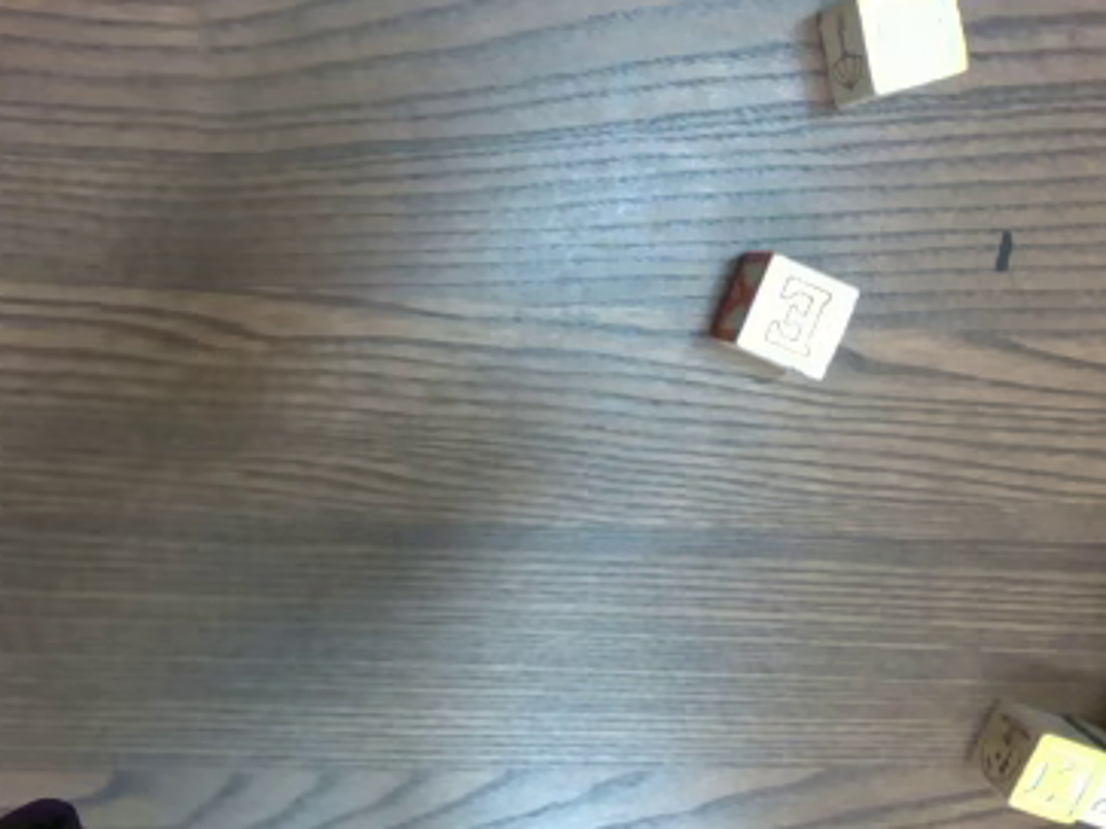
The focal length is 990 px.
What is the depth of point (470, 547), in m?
0.334
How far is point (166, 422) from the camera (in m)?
0.310
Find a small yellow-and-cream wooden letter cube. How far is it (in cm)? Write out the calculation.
Location: (897, 38)
Edges: (828, 54), (957, 17)
Size in pixels = √((957 - 828)² + (54 - 17)²) = 134 px
Physical size ≈ 3.7 cm
Depth = focal length × physical size / size in pixels = 990 × 3.7 / 134 = 27.3 cm
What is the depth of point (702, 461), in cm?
33.8
